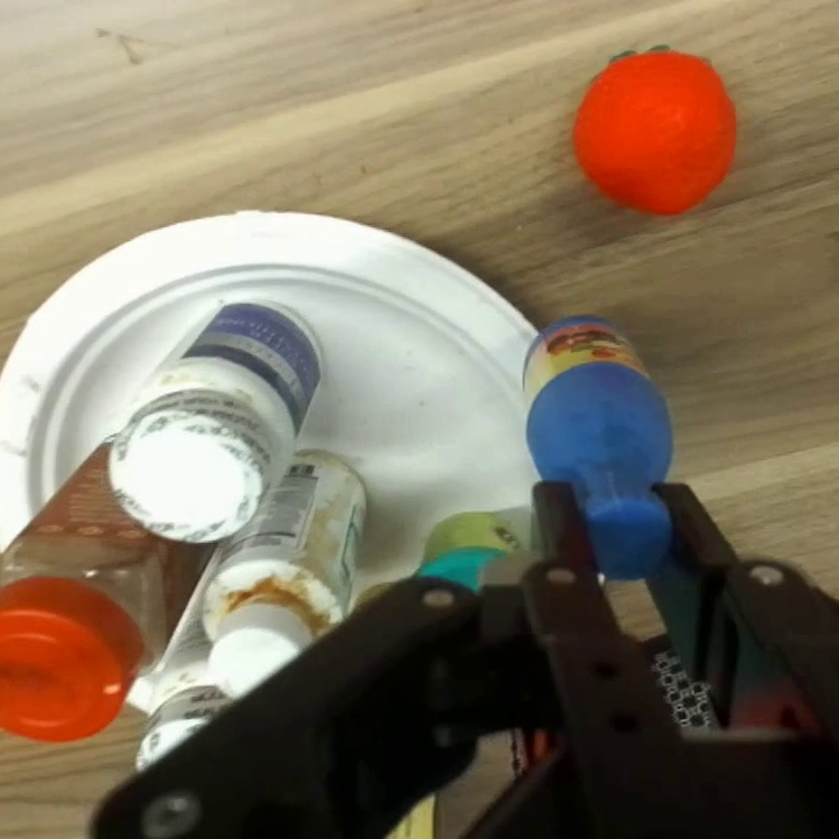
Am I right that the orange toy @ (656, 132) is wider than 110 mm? no
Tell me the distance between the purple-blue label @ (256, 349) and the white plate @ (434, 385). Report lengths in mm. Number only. 70
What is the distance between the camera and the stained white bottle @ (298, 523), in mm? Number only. 261
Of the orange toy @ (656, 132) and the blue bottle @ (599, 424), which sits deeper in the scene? orange toy
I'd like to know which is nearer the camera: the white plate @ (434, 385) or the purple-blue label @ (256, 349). purple-blue label
